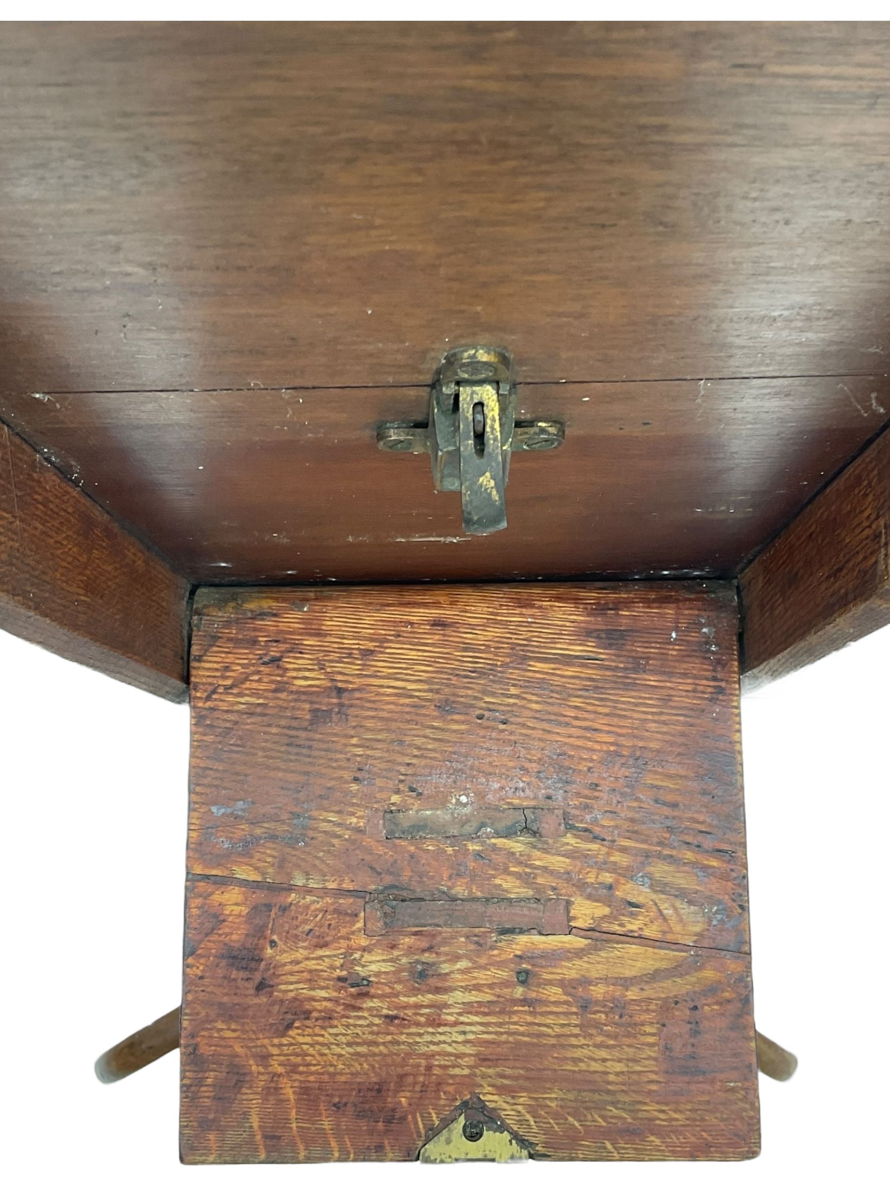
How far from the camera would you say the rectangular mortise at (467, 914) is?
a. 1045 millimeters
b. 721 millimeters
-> b
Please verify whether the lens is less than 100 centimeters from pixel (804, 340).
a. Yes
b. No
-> a
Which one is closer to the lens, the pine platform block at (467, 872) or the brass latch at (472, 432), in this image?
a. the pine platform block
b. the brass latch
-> b
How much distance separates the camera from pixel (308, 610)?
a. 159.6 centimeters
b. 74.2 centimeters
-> b
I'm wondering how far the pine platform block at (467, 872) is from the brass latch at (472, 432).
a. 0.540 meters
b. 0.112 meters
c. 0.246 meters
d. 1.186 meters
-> c
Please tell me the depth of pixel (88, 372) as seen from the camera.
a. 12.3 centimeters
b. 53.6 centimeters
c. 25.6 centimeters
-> b
